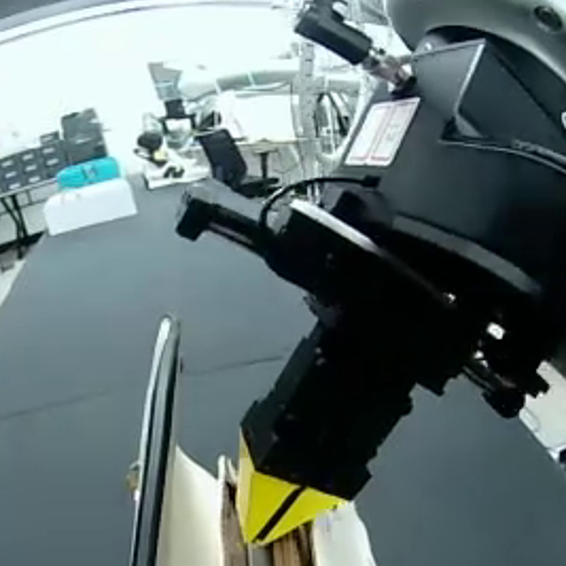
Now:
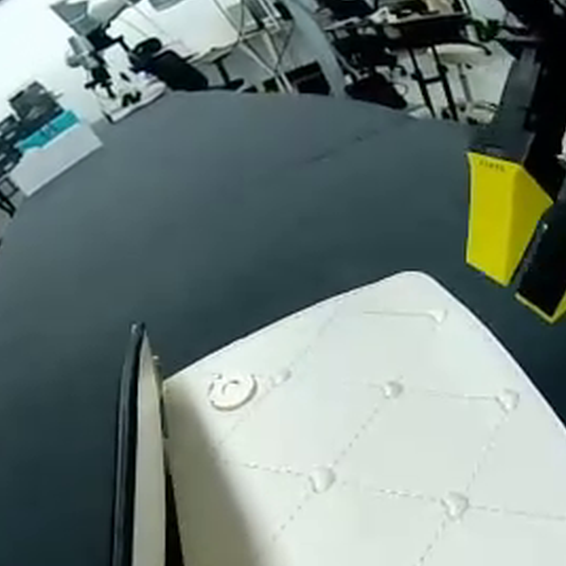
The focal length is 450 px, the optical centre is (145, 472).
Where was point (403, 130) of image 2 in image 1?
hidden
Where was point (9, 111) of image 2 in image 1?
[57, 127]
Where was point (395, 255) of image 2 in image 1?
hidden
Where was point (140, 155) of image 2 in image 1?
[172, 252]
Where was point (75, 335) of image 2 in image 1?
[83, 435]
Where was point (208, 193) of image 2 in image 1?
[227, 341]
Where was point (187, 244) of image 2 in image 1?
[198, 391]
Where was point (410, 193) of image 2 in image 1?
hidden
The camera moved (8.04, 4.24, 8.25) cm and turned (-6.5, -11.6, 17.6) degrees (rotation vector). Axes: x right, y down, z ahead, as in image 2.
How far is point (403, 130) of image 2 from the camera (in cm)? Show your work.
Match in image 1: hidden, so can't triangulate
Depth by eye: about 31.8 cm
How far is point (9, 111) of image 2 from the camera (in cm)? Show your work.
Match in image 1: (57, 127)
Lens distortion: too large to triangulate
Depth by eye: about 371.4 cm
